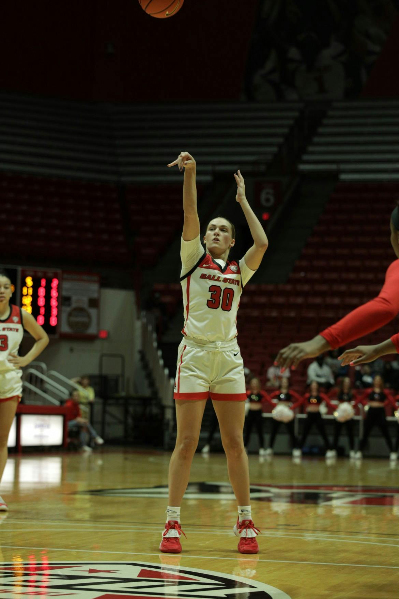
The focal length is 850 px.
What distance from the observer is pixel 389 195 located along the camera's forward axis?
77.6 ft

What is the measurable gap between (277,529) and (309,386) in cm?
1067

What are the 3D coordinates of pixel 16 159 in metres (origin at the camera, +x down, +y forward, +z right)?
(-4.08, 24.75, -5.34)

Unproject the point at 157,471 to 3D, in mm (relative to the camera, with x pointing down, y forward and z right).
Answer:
(2500, 12411, -615)

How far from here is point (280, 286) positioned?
2123 centimetres

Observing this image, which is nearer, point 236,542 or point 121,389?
point 236,542

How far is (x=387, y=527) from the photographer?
674cm

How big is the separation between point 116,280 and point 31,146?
5881mm

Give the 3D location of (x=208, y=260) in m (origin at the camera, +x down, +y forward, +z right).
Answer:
(-0.25, 5.57, 0.06)

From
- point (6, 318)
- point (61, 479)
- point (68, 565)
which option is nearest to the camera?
point (68, 565)

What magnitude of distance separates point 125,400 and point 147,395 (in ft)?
2.43

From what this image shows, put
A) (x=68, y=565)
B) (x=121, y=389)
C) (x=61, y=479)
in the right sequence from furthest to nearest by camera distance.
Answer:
(x=121, y=389) > (x=61, y=479) > (x=68, y=565)

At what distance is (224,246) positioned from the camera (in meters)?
5.64

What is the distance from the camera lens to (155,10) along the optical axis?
9.17 meters

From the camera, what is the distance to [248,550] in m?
5.37

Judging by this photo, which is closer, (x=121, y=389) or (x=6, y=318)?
(x=6, y=318)

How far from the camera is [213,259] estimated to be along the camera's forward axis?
565 cm

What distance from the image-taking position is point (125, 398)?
1973cm

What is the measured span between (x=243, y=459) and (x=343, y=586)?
1.32 meters

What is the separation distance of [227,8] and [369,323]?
26.3 m

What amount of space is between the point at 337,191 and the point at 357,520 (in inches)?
707

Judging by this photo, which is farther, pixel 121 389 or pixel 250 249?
pixel 121 389

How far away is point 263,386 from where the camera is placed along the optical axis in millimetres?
18636
